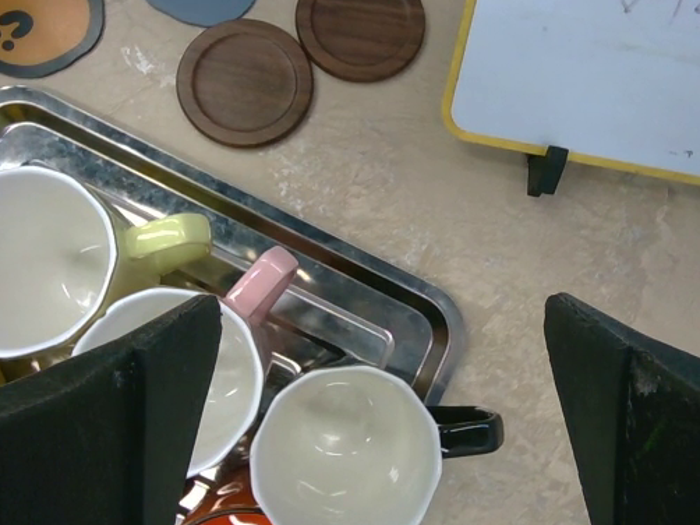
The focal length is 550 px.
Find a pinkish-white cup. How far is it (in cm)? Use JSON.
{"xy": [244, 358], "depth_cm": 24.4}
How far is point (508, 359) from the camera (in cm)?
36.8
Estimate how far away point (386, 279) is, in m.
0.356
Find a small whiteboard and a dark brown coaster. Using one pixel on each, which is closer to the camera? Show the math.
Small whiteboard: pixel (642, 37), depth ~ 32.8 cm
Dark brown coaster: pixel (359, 9), depth ~ 38.2 cm
Depths: 32.8 < 38.2
Answer: small whiteboard
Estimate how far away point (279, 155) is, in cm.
36.8
